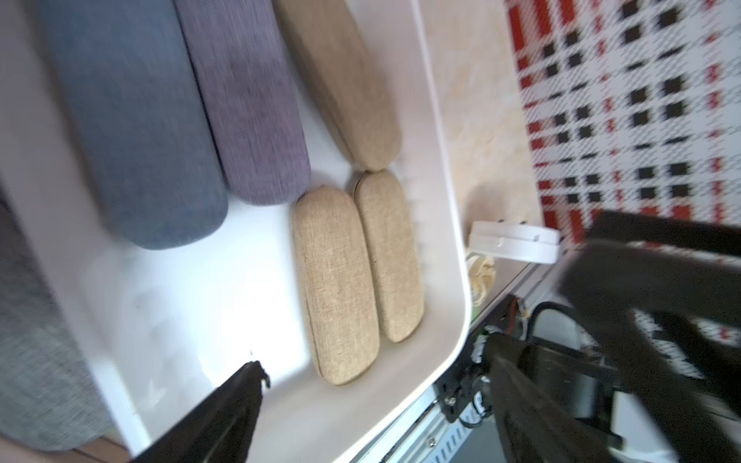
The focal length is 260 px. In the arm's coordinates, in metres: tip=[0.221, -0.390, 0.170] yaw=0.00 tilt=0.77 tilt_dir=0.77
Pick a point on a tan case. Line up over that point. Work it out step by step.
Tan case: at (333, 266)
Spot straight below the gripper: (269, 299)
Gap right in the image ≈ 0.040 m
Gap up in the image ≈ 0.027 m
Image right, in the arm's axes = (cos(yaw), sin(yaw)) = (cos(0.00), sin(0.00)) = (1.000, 0.000)
Image up, in the arm's axes = (-sin(yaw), cos(yaw)) = (0.000, 1.000)
Move = gap right × image right + gap up × image up = 0.040 × (1.000, 0.000) + 0.027 × (0.000, 1.000) = (0.040, 0.027) m
New position = tip + move = (0.221, -0.390) + (0.040, 0.027) = (0.261, -0.363) m
Length of the move = √(0.040² + 0.027²) = 0.048 m
Lined up before the move (within 0.02 m)? 0.048 ≥ 0.02, so no
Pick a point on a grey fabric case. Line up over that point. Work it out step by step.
Grey fabric case: at (232, 36)
Spot straight below the gripper: (269, 299)
Gap right in the image ≈ -0.035 m
Gap up in the image ≈ 0.170 m
Image right, in the arm's axes = (cos(yaw), sin(yaw)) = (cos(0.00), sin(0.00)) = (1.000, 0.000)
Image up, in the arm's axes = (-sin(yaw), cos(yaw)) = (0.000, 1.000)
Move = gap right × image right + gap up × image up = -0.035 × (1.000, 0.000) + 0.170 × (0.000, 1.000) = (-0.035, 0.170) m
New position = tip + move = (0.221, -0.390) + (-0.035, 0.170) = (0.186, -0.220) m
Length of the move = √((-0.035)² + 0.170²) = 0.174 m
Lined up before the move (within 0.02 m)? 0.174 ≥ 0.02, so no
